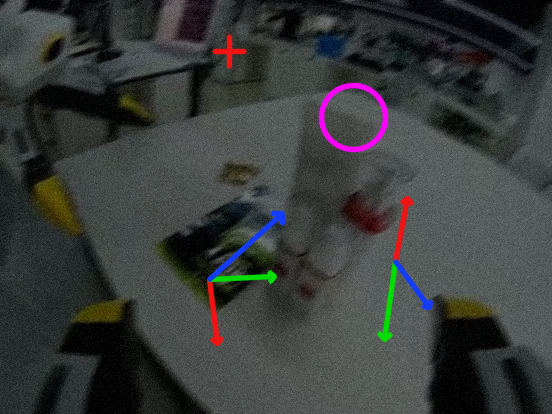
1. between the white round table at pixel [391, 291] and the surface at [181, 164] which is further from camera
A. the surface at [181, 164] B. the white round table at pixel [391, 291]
A
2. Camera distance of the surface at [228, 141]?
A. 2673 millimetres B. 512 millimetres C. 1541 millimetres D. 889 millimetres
B
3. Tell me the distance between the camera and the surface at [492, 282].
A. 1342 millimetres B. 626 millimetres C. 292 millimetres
C
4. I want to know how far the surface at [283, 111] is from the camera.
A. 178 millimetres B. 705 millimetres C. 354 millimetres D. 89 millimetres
B
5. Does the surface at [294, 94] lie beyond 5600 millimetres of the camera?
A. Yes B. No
B
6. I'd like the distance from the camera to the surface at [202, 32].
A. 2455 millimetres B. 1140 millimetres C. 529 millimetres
C
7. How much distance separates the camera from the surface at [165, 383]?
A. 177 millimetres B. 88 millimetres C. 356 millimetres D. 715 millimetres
A
